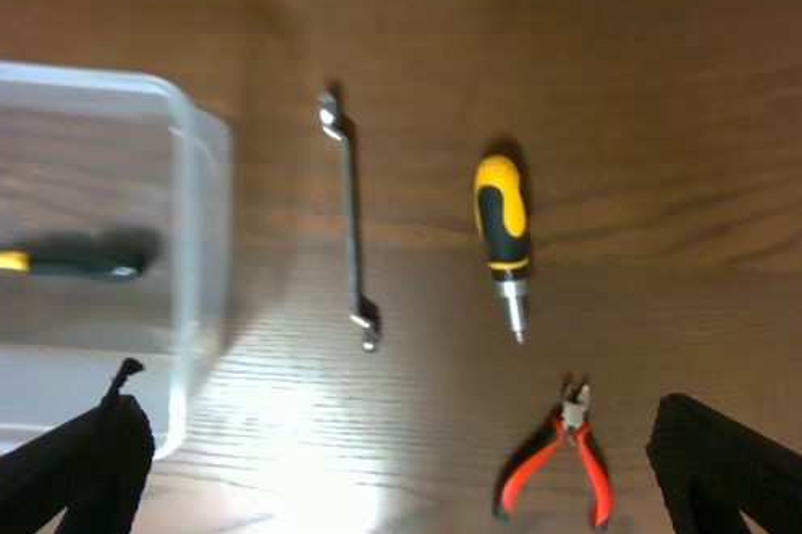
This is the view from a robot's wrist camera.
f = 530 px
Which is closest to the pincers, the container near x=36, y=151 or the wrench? the wrench
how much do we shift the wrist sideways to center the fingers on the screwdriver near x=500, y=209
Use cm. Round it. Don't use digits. right by six centimetres
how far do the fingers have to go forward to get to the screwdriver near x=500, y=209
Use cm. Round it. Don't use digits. twenty-two centimetres
